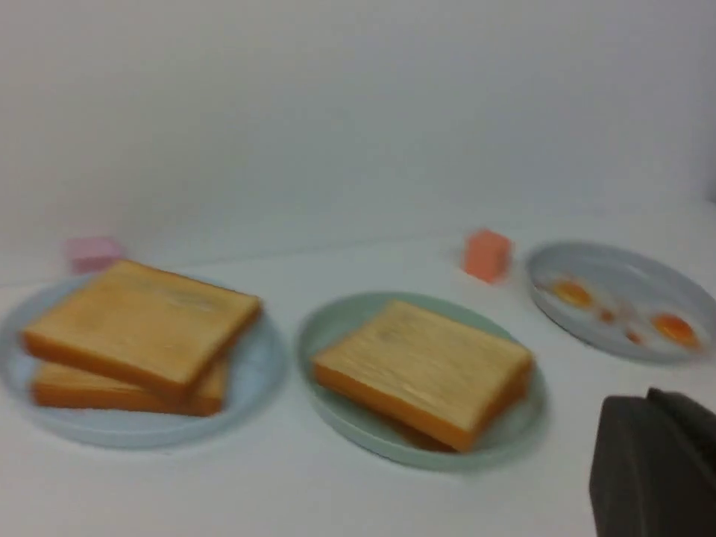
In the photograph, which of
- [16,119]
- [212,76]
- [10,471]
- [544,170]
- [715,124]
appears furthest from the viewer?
[715,124]

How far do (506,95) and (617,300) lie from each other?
235mm

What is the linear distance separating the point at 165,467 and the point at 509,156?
0.488m

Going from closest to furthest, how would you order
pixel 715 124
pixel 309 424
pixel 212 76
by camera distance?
pixel 309 424, pixel 212 76, pixel 715 124

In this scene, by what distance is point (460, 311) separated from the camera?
566mm

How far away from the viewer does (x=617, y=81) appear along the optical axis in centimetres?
74.8

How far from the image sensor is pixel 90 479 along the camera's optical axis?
388 mm

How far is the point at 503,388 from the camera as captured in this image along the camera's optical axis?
44.2 centimetres

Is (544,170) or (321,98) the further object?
(544,170)

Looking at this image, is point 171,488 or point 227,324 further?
point 227,324

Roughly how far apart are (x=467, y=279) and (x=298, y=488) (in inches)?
12.34

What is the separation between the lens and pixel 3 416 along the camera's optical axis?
422mm

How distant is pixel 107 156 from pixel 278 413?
0.809 ft

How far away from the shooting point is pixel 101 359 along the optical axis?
422mm

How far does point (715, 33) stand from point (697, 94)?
7.1cm

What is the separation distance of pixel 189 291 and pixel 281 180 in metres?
0.162

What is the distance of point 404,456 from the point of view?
41.7cm

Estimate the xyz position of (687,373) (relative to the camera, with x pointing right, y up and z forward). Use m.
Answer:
(0.278, -0.089, 0.560)

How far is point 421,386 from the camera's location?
426 mm

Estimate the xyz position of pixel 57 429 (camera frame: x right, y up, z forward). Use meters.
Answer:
(-0.178, -0.096, 0.408)

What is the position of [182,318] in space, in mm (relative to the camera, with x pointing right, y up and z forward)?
(-120, -35, 466)

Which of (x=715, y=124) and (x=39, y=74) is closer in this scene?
(x=39, y=74)

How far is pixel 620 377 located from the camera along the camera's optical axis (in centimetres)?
54.4
